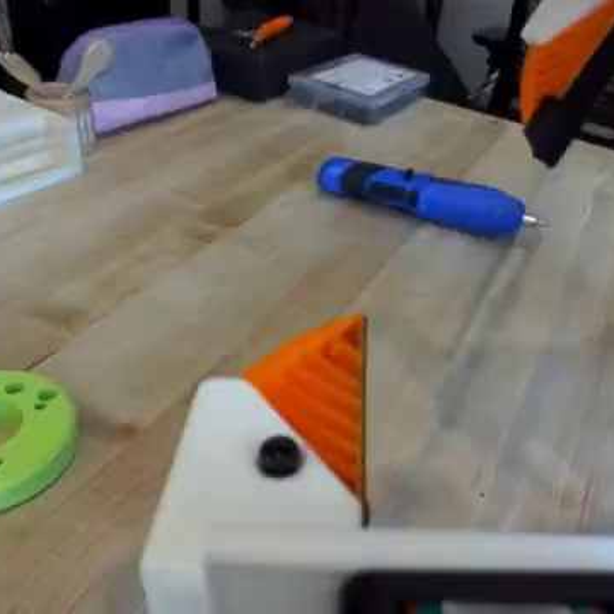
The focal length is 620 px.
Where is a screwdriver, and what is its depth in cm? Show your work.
Pixel: (422, 191)
Edges: (319, 170), (539, 225)
Apparent size = sqrt((539 - 319)^2 + (225 - 170)^2) = 227 px
Physical size ≈ 23.3 cm
Depth = focal length * physical size / apparent size = 620 * 23.3 / 227 = 63.6 cm
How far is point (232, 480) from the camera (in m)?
0.105
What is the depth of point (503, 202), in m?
0.588
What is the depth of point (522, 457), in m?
0.380
